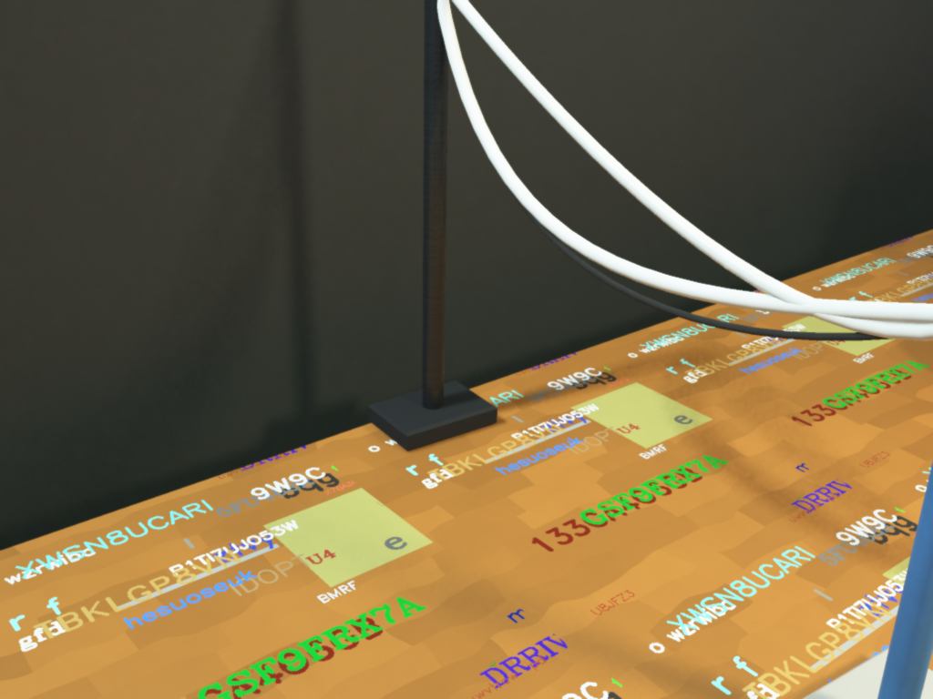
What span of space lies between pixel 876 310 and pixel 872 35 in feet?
2.883

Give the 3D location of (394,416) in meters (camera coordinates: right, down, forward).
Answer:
(-0.049, 0.046, 0.737)

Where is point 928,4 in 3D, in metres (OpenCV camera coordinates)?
(0.533, -0.399, 1.244)

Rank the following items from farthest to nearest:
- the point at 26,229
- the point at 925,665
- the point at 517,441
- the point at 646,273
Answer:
the point at 517,441
the point at 26,229
the point at 646,273
the point at 925,665

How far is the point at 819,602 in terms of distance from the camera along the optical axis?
1.918 ft

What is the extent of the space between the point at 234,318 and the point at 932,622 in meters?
0.521

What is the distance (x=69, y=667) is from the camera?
1.725 feet

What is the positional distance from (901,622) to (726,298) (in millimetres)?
158

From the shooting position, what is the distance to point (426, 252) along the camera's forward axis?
0.700 meters

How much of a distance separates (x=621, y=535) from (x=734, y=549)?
65mm

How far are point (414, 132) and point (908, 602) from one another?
20.86 inches

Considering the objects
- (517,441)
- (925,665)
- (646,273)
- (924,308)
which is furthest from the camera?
(517,441)

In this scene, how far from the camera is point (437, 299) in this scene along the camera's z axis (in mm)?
713

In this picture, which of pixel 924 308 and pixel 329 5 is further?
pixel 329 5

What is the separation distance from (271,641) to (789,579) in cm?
28.6

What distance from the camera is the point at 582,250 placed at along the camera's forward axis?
57.4cm

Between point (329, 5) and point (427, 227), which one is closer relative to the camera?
point (427, 227)

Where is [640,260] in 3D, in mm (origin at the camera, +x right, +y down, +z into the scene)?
(172, -88, 1069)

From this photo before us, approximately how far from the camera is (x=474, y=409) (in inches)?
29.48

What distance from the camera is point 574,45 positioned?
3.003 feet

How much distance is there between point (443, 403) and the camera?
29.57 inches

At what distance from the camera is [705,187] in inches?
43.14
